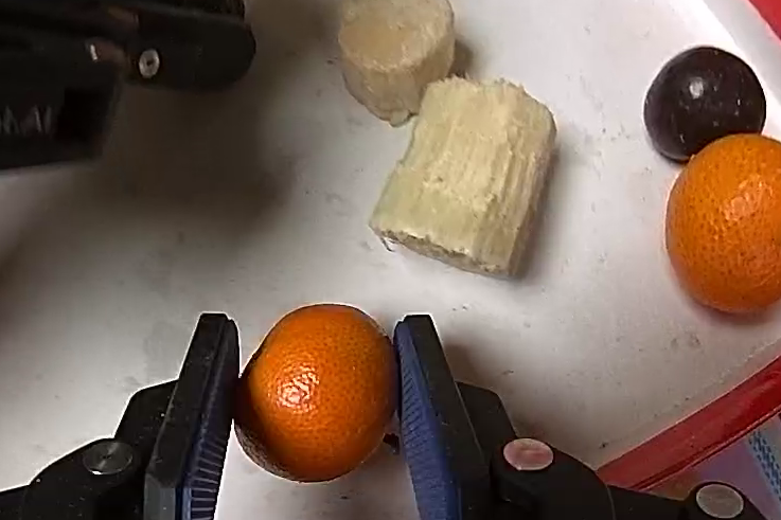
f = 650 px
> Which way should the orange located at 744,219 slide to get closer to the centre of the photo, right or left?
left
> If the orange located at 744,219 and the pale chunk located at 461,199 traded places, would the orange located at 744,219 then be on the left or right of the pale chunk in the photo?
left
